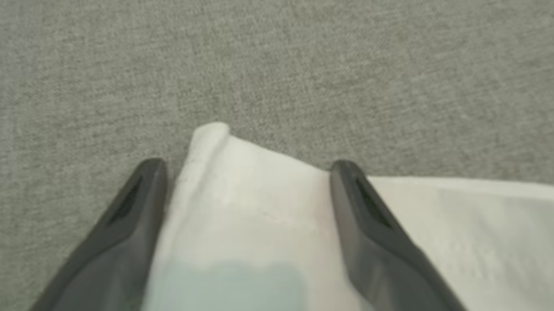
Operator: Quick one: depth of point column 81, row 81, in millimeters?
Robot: 104 millimeters
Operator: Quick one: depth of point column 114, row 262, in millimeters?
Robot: 70 millimeters
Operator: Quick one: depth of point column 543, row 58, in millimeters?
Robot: 114 millimeters
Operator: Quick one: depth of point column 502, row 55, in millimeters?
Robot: 114 millimeters
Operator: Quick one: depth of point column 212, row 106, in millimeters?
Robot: 103 millimeters
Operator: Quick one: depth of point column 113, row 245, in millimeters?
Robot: 73 millimeters
